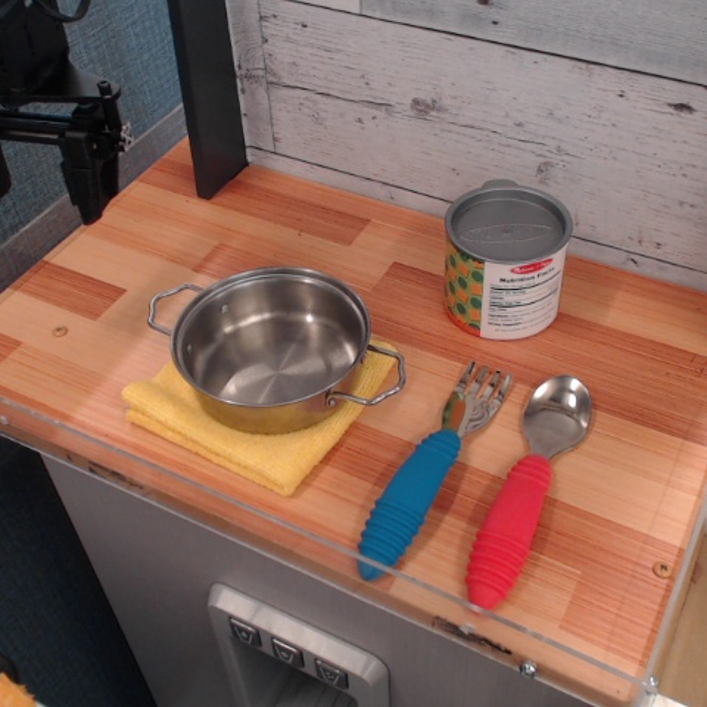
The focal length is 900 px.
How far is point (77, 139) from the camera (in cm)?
38.9
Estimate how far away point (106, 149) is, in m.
0.402
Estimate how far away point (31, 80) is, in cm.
38.5
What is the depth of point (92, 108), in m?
0.397
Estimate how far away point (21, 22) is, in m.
0.371
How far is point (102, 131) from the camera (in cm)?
39.7
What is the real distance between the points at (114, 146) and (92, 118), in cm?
1.5
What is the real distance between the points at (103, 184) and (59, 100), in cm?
5.5
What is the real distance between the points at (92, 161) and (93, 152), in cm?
0.4
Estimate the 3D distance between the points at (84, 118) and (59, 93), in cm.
1.4
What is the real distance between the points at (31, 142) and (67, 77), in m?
0.035
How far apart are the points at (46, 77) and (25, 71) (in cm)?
1.5
